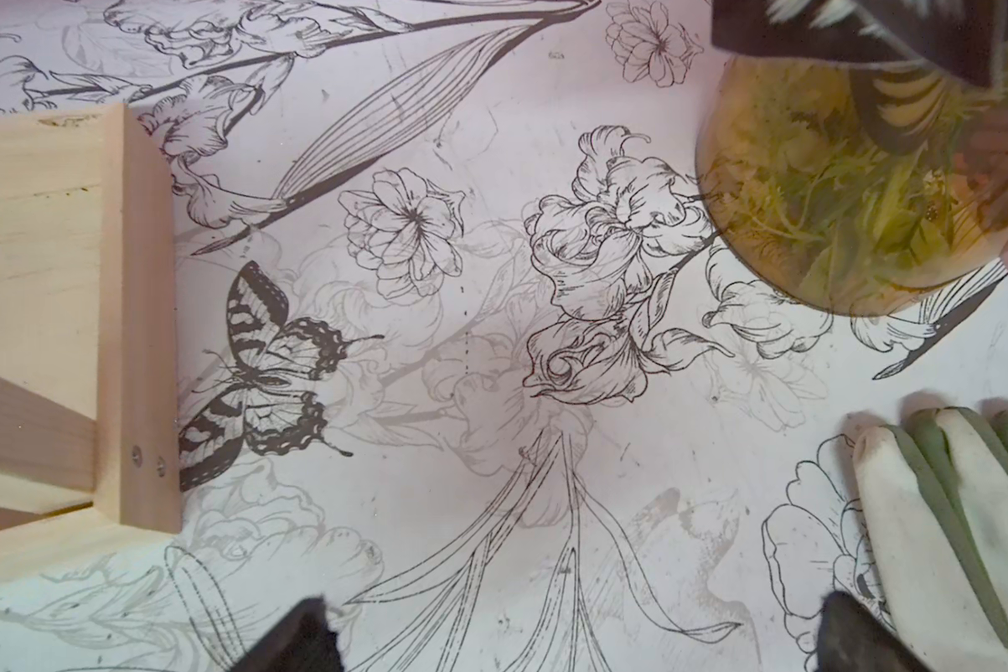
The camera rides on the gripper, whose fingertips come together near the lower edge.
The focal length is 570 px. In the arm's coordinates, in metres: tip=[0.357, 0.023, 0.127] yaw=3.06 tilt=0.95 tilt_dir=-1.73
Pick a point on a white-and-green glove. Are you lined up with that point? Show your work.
White-and-green glove: pixel (1004, 555)
Spot straight below the gripper: (535, 629)
Gap right in the picture ≈ 0.182 m
Gap up in the picture ≈ 0.026 m
Picture right, in the arm's axes = (cos(yaw), sin(yaw)) = (cos(3.06), sin(3.06)) = (-0.997, 0.082)
Picture up, in the arm's axes = (-sin(yaw), cos(yaw)) = (-0.082, -0.997)
Move = gap right * picture right + gap up * picture up = 0.182 * (-0.997, 0.082) + 0.026 * (-0.082, -0.997) = (-0.184, -0.011) m
New position = tip + move = (0.357, 0.023) + (-0.184, -0.011) = (0.173, 0.012) m
Length of the move = sqrt((-0.184)^2 + (-0.011)^2) = 0.184 m
Lined up (within 0.02 m)? 0.184 >= 0.02, so no
